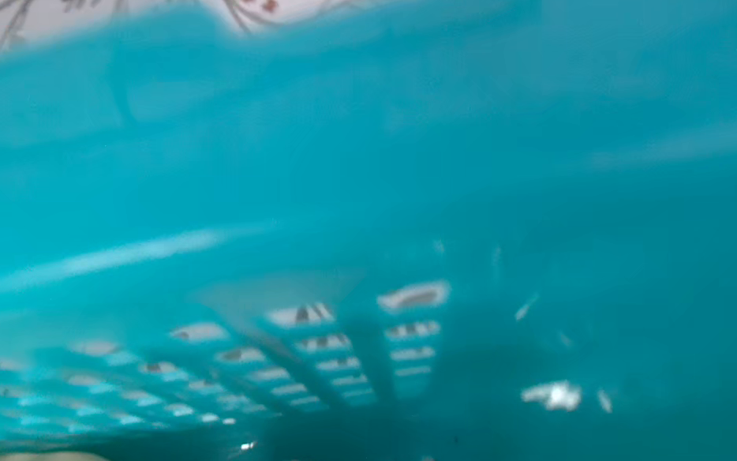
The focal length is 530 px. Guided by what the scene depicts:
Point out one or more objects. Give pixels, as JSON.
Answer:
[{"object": "teal perforated basket", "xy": [350, 134]}]

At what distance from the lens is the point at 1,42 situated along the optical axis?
0.15 metres

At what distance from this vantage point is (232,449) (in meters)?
0.13

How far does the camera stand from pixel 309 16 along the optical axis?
0.484 ft

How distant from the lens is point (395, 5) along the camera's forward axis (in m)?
0.15

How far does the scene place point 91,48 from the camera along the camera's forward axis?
149 mm
